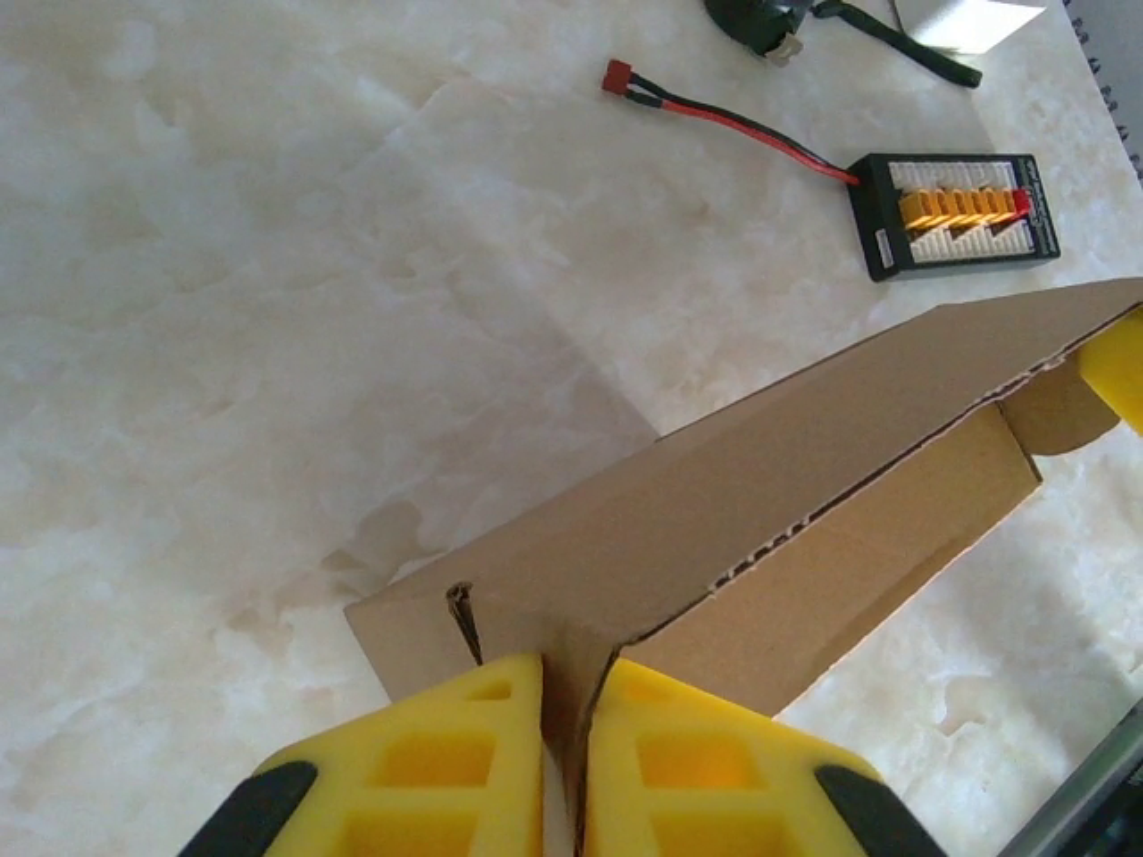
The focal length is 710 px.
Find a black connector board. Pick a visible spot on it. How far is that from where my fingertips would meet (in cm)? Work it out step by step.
Where the fingertips would meet: pixel (565, 690), depth ≈ 9.4 cm
Black connector board: pixel (931, 213), depth ≈ 37.2 cm
Ahead = object depth − fingertip depth = 37.2 − 9.4 = 27.8 cm
Right of the fingertips ≈ 19.8 cm
Down from the fingertips ≈ -15.2 cm
Total distance = √(ahead² + right² + down²) = √(27.8² + 19.8² + (-15.2)²) = 37.4 cm
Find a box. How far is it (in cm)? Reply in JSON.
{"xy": [733, 557], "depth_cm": 9.0}
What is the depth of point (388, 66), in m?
0.294
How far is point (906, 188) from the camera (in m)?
0.380
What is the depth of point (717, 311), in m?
0.340
